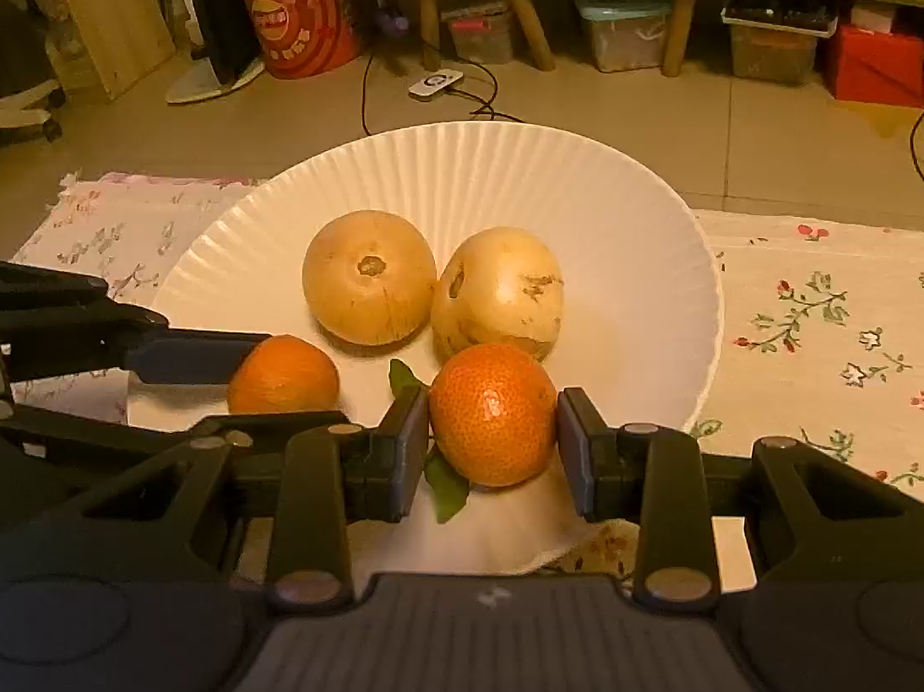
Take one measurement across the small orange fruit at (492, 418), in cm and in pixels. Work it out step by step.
True span ≈ 3.5 cm
Edge pixels: (492, 343), (492, 486)
Span in the image = 486 − 343 = 143 px
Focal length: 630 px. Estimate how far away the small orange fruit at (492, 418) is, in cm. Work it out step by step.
Distance = focal length × true span / span in the image = 630 × 3.5 / 143 = 15.4 cm
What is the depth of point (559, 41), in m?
1.110
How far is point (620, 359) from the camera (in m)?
0.195
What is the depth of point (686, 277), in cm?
19.9
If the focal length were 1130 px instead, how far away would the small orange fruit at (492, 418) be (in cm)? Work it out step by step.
Distance = focal length × true span / span in the image = 1130 × 3.5 / 143 = 27.7 cm
